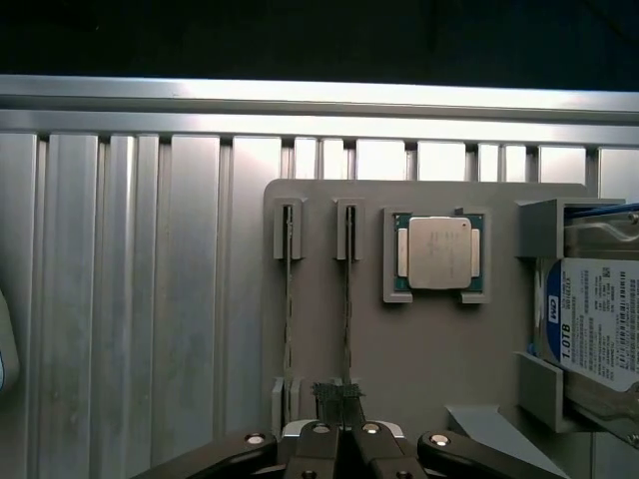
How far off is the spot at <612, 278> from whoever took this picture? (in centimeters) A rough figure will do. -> 18
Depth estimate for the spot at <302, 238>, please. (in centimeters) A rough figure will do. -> 23
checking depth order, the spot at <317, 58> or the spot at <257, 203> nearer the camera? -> spot at <257, 203>
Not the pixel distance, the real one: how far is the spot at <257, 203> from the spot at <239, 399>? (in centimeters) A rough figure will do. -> 13
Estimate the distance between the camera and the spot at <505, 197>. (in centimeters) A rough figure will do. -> 25
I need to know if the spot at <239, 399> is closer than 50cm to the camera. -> yep
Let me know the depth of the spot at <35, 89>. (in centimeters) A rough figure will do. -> 25
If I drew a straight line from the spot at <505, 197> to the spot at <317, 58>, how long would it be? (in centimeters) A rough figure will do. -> 99
